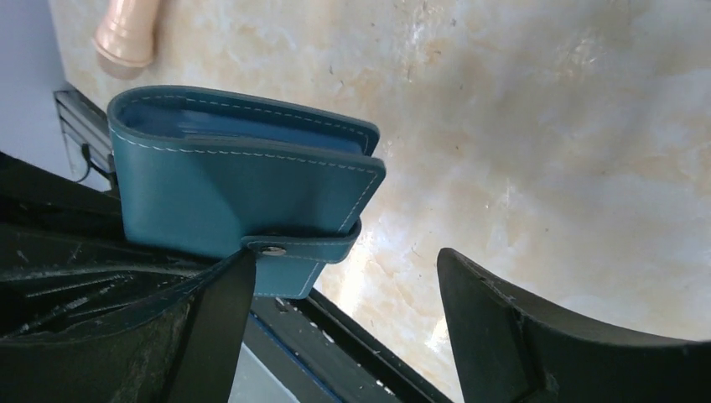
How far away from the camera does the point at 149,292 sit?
0.451 feet

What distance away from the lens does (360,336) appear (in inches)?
11.81

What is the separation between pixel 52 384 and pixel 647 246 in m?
0.196

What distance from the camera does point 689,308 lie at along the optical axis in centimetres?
15.1

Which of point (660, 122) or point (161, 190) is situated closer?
point (161, 190)

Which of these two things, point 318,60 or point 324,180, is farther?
point 318,60

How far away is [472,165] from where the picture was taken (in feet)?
0.627

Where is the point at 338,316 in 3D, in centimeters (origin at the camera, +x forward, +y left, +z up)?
(30.9, 1.5, -9.5)

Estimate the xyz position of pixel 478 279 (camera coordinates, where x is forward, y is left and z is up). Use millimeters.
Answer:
(106, -36, -22)

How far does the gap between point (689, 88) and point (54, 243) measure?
0.728ft

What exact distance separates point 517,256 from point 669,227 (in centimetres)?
6.4

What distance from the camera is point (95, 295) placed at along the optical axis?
12.8 centimetres

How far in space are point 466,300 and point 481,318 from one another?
0.013 m

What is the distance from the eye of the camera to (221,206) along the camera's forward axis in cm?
11.4

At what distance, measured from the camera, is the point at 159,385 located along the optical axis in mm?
74

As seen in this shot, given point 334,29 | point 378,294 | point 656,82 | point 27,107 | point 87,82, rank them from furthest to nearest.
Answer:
point 27,107 > point 87,82 > point 378,294 > point 334,29 > point 656,82

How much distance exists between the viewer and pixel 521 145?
0.565 feet
